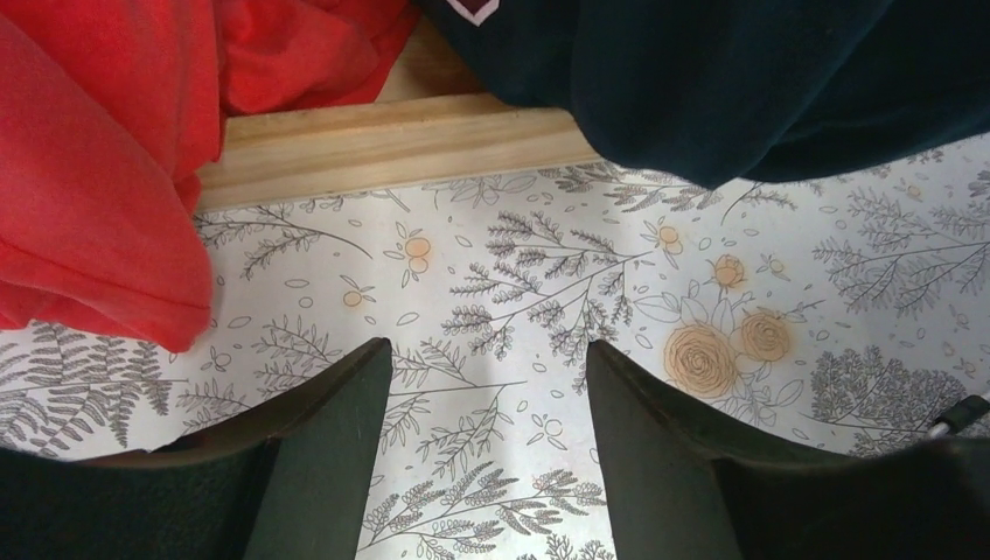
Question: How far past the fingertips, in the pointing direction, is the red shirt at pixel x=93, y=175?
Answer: Something like 27 mm.

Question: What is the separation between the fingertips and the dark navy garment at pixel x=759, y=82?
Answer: The gap is 98 mm.

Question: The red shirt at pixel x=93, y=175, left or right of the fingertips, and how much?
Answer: Close to 106 mm to the left.

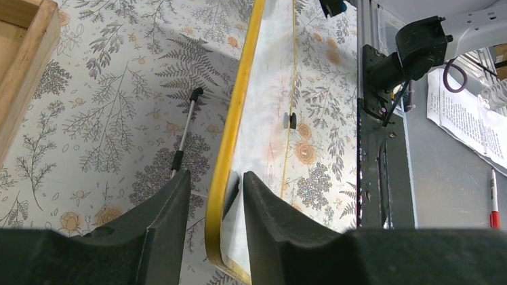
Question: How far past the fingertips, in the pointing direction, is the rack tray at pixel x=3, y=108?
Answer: Something like 115 mm.

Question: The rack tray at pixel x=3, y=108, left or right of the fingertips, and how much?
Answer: Close to 203 mm to the left.

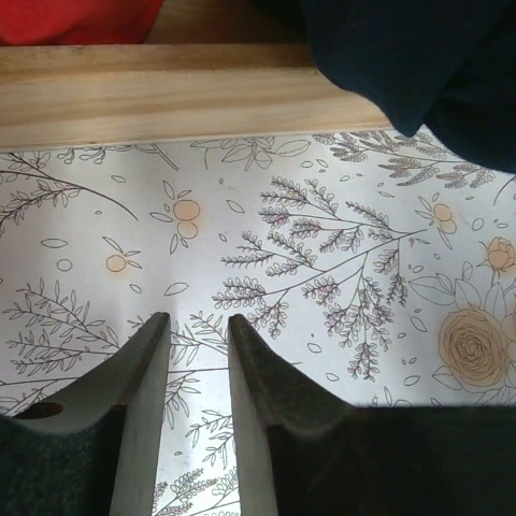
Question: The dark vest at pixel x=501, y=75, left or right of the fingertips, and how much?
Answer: Close to 60 mm to the right.

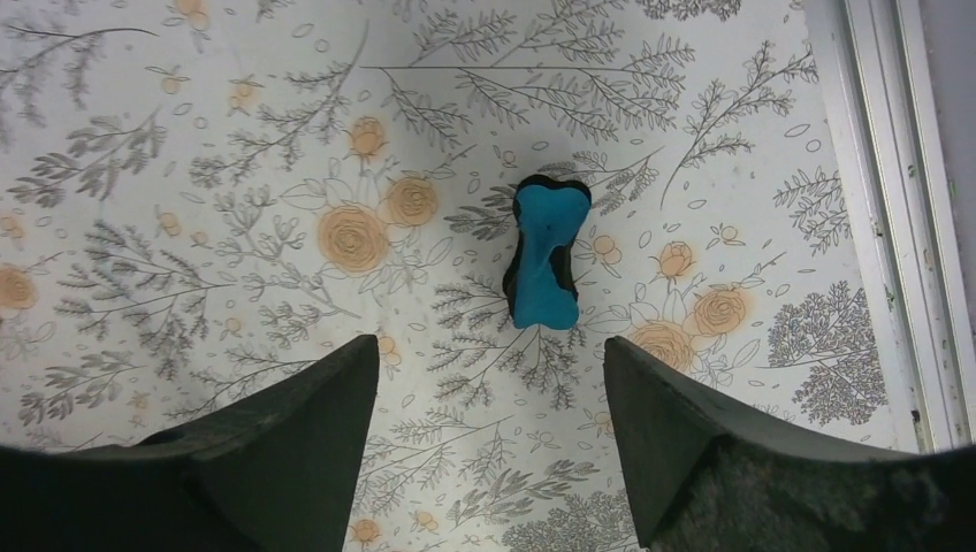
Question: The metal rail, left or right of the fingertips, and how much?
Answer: Close to 206 mm to the right.

